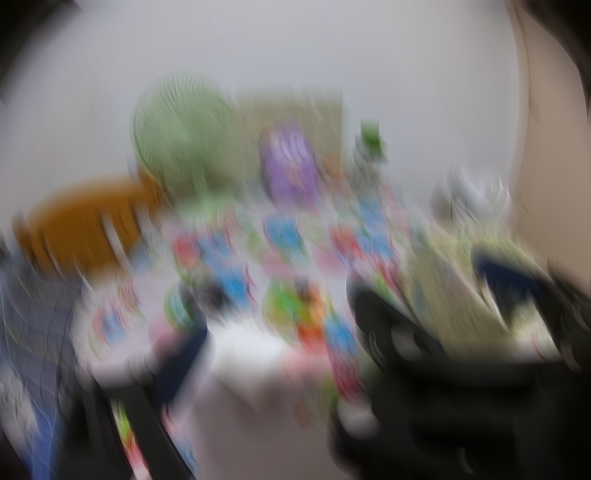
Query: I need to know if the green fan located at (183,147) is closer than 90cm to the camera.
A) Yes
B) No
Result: A)
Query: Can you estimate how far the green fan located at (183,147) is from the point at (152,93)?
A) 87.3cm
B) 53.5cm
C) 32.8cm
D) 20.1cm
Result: C)
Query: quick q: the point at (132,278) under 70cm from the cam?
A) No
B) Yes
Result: B)
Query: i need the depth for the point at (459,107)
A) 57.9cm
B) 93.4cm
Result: A)
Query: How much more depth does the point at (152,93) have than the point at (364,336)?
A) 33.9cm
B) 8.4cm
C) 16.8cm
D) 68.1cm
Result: A)
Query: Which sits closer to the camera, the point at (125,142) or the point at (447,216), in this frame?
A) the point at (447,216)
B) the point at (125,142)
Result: B)
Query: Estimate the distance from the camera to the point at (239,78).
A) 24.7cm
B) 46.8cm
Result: B)
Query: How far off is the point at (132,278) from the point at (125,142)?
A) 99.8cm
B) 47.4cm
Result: B)
